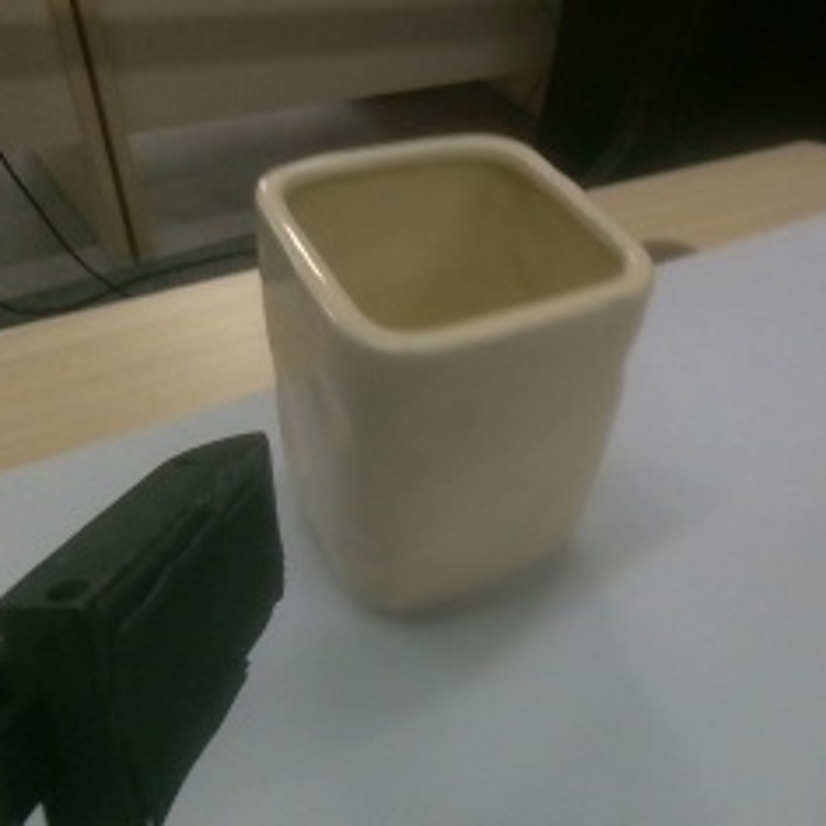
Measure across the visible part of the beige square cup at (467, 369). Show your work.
Physical span ≈ 12.9 cm
Opposite edges: (439, 142), (494, 580)
Span in pixels = √((494 − 439)² + (580 − 142)²) = 441 px
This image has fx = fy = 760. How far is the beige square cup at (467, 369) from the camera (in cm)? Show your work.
Depth = focal length × physical span / span in pixels = 760 × 12.9 / 441 = 22.2 cm
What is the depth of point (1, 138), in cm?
115.4
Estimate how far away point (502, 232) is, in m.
0.226
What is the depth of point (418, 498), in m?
0.190
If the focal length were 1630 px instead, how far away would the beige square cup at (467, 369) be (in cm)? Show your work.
Depth = focal length × physical span / span in pixels = 1630 × 12.9 / 441 = 47.7 cm
